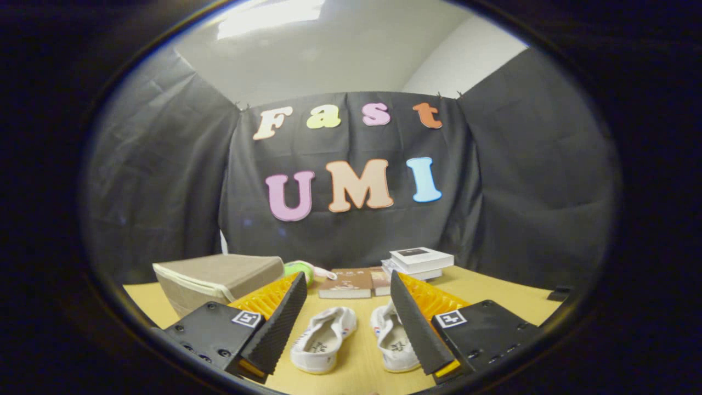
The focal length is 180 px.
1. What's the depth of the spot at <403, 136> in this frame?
111.0 centimeters
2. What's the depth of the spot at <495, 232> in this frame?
87.3 centimeters
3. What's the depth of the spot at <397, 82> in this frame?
187.8 centimeters
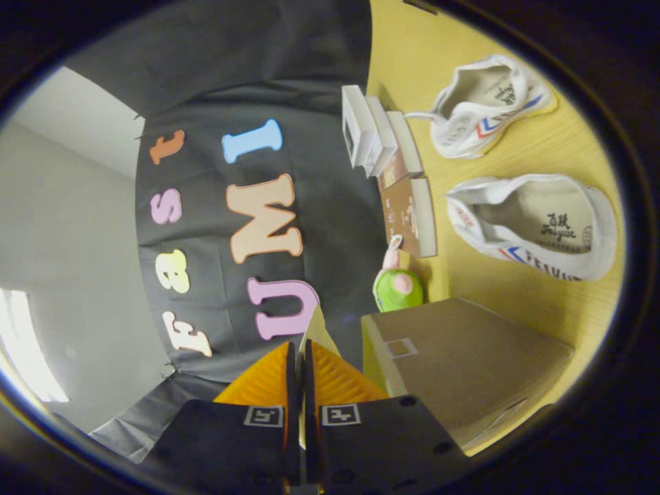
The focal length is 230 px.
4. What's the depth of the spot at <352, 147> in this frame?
60.6 centimeters
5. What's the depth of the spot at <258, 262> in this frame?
96.3 centimeters
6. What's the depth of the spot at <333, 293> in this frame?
96.1 centimeters
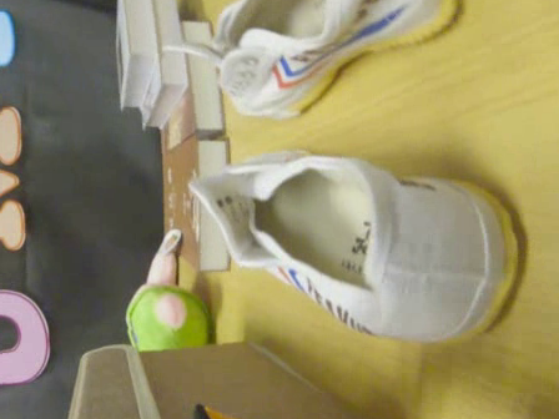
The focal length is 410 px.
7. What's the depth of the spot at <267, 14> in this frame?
24.1 centimeters
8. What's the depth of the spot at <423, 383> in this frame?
20.0 centimeters
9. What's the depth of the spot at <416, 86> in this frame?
21.3 centimeters
